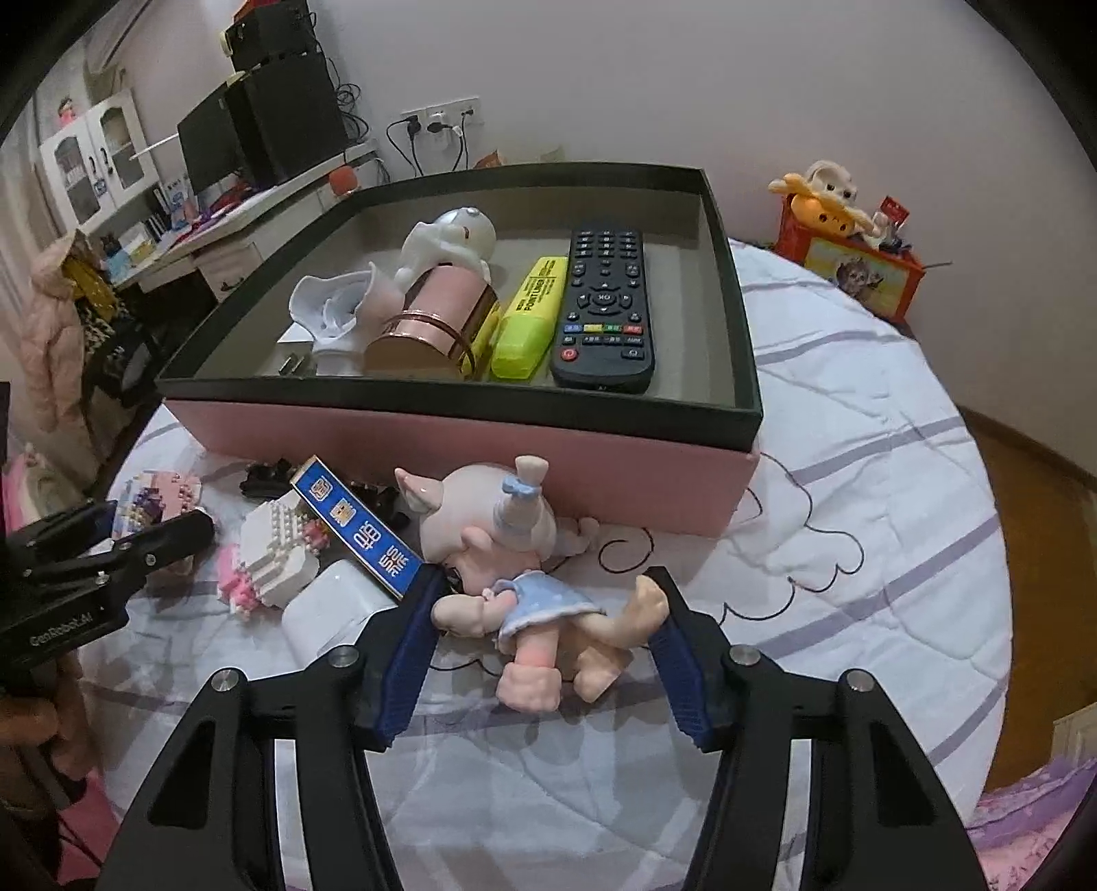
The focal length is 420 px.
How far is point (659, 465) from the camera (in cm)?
11.2
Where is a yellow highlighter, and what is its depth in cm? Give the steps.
Location: (527, 326)
Opposite edges: (505, 310), (556, 323)
Size in pixels = √((556 - 505)² + (323 - 310)²) = 53 px
True size ≈ 2.5 cm
Distance = focal length × true size / size in pixels = 420 × 2.5 / 53 = 19.8 cm
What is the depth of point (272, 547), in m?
0.128
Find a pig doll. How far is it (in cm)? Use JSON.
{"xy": [489, 524], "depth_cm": 10.1}
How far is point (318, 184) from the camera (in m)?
0.804
